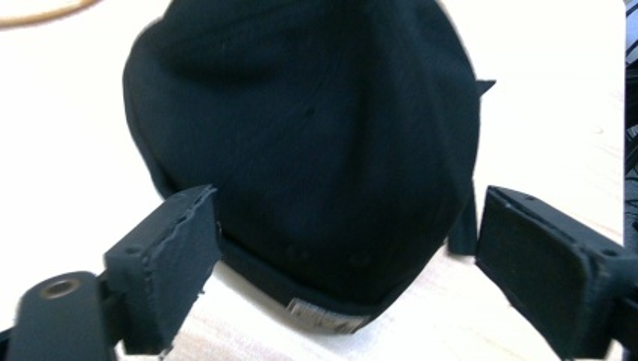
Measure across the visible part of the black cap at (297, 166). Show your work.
Real span ≈ 13.6 cm
Edge pixels: (148, 166), (473, 166)
Span in the image = 473 - 148 = 325 px
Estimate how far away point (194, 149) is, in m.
0.136
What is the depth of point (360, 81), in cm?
11.1
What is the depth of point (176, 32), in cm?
13.5
